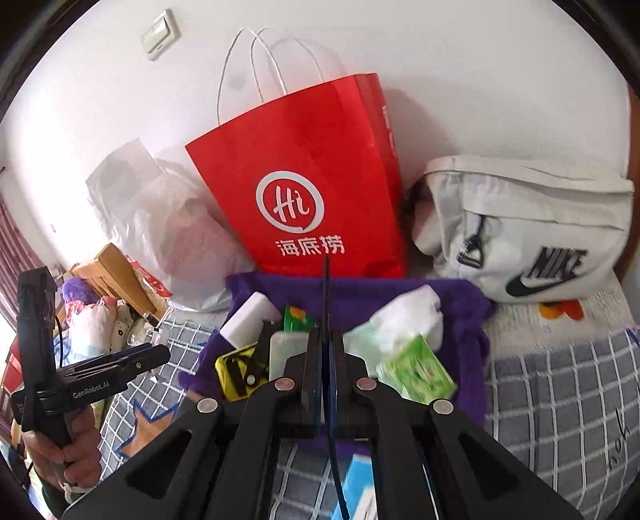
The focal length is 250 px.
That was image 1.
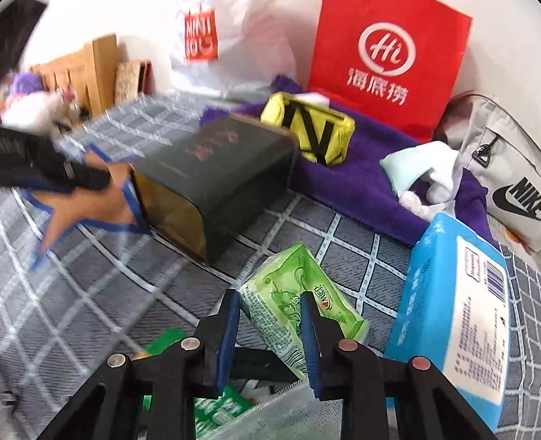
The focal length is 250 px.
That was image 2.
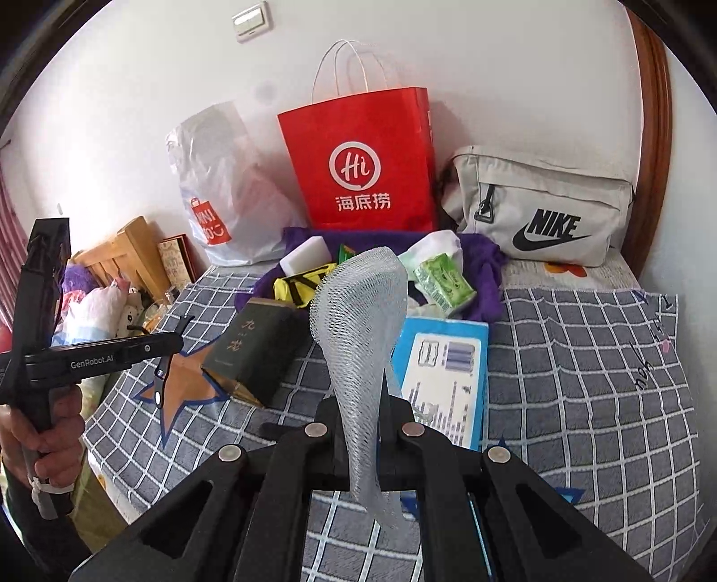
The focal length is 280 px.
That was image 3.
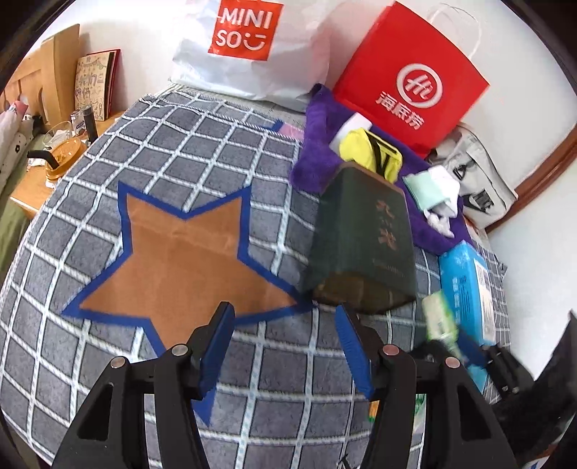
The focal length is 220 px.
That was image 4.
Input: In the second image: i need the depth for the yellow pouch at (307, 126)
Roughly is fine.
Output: 0.27 m
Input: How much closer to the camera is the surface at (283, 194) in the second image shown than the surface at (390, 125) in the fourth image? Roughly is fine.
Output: 0.09 m
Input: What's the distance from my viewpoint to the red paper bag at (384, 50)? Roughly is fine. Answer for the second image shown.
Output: 0.28 m
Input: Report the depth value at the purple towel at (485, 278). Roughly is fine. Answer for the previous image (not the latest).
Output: 0.35 m
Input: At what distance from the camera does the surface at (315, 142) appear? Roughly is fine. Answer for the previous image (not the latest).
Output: 0.39 m
